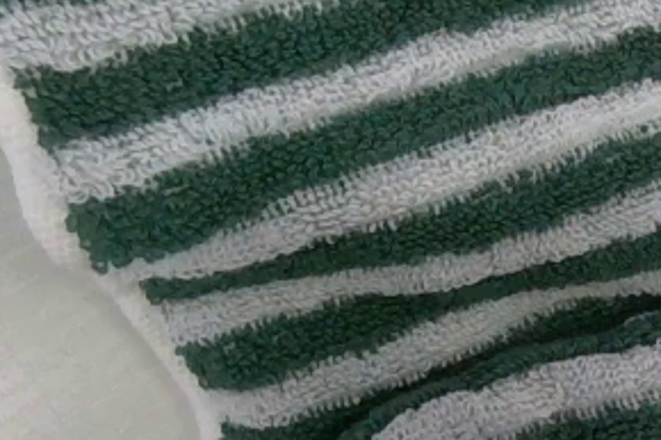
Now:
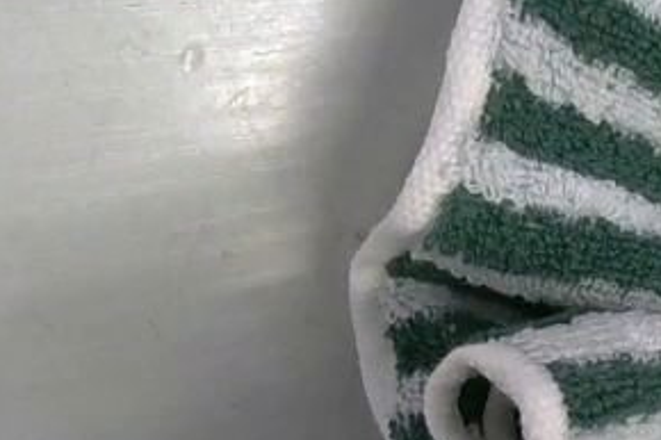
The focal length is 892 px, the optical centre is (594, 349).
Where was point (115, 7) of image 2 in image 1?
out of view
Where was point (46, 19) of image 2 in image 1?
out of view
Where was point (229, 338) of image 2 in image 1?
out of view
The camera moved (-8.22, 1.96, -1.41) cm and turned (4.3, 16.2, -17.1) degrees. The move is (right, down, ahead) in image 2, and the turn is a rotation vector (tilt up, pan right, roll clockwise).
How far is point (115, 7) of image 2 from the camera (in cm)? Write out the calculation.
Match in image 1: out of view, so can't triangulate
Depth by eye ≈ 10.4 cm
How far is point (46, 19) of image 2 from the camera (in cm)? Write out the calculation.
Match in image 1: out of view, so can't triangulate
Depth by eye ≈ 10.1 cm
